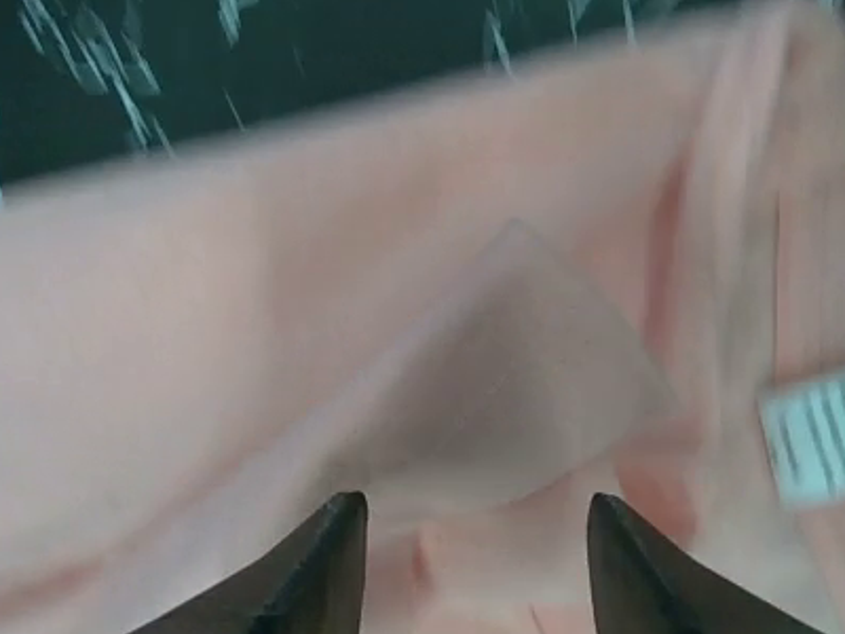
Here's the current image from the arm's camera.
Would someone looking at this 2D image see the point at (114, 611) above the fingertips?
No
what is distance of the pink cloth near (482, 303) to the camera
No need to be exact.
About 19 centimetres
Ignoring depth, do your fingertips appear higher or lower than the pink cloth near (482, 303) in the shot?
Lower
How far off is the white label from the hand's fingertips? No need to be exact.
About 9 centimetres
